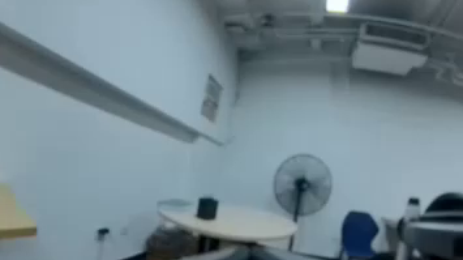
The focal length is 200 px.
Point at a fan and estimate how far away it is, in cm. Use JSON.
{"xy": [301, 178], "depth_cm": 244.6}
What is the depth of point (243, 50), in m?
3.093
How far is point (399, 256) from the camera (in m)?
0.165
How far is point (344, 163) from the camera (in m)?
2.533
